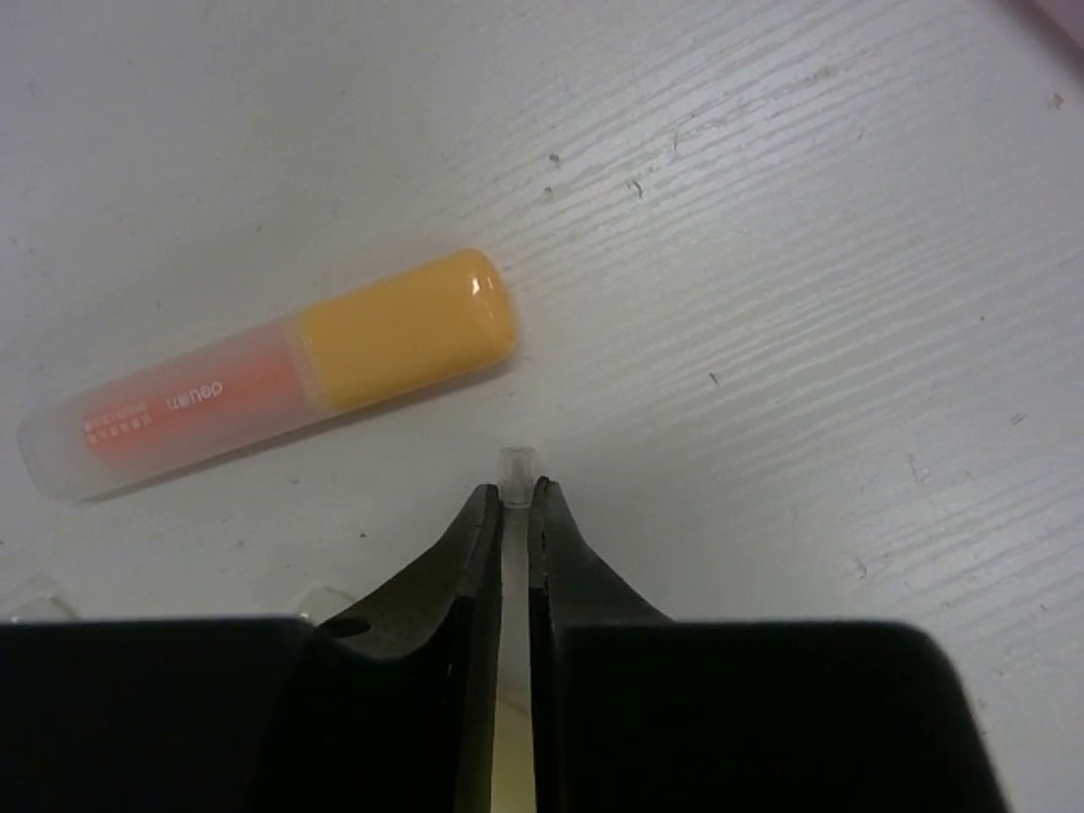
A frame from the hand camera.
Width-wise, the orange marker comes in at 23 mm.
